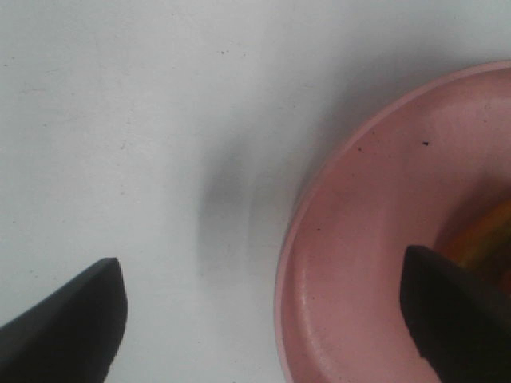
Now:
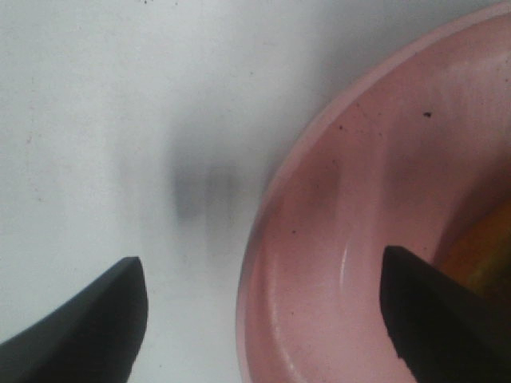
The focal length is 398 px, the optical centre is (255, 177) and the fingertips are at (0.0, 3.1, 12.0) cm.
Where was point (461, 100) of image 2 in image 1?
[451, 133]
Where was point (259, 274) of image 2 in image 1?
[291, 264]
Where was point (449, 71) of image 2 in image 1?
[441, 112]
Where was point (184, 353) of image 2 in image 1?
[223, 330]
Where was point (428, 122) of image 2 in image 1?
[426, 149]
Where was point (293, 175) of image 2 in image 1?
[320, 184]
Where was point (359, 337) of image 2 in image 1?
[365, 322]
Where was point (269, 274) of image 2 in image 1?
[297, 263]
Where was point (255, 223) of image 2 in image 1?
[288, 221]
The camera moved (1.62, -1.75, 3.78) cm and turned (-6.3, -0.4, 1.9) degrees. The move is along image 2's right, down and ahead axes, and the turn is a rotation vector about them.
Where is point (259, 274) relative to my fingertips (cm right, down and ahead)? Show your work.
Match in image 1: (291, 264)
Lens distortion: small
With the camera's turn undone = (291, 264) rotated by (6.3, 0.4, -1.9) degrees = (295, 218)
Shift in y = 218 - 274 = -56 px
Pixels from centre = 218 - 177 = 41 px
Depth = (focal length × move down - pixels from centre × move ahead) / shift = (398 × (-1.75) - 41 × 3.78) / (-56) = (-696.5 - 154.98) / (-56) = -851.48 / (-56) = 15.2 cm
Right of the camera = (x - centre x) × depth / focal length = (259 - 255) × 15.2 / 398 = 0.2 cm
Down from the camera = (y - centre y) × depth / focal length = (274 - 177) × 15.2 / 398 = 3.7 cm
Offset = (right, down, depth) - fingertips = (0.2, 3.7, 15.2) - (0.0, 3.1, 12.0) = (0.2, 0.6, 3.2) cm
Is that point where the fingertips would close? no
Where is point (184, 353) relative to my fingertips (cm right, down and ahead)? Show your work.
Match in image 1: (223, 330)
Lens distortion: small
With the camera's turn undone = (223, 330) rotated by (6.3, 0.4, -1.9) degrees = (231, 282)
Shift in y = 282 - 353 = -71 px
Pixels from centre = 282 - 177 = 105 px
Depth = (focal length × move down - pixels from centre × move ahead) / shift = (398 × (-1.75) - 105 × 3.78) / (-71) = (-696.5 - 396.9) / (-71) = -1093.4 / (-71) = 15.4 cm
Right of the camera = (x - centre x) × depth / focal length = (184 - 255) × 15.4 / 398 = -2.7 cm
Down from the camera = (y - centre y) × depth / focal length = (353 - 177) × 15.4 / 398 = 6.8 cm
Offset = (right, down, depth) - fingertips = (-2.7, 6.8, 15.4) - (0.0, 3.1, 12.0) = (-2.7, 3.7, 3.4) cm
Is that point where the fingertips would close? no
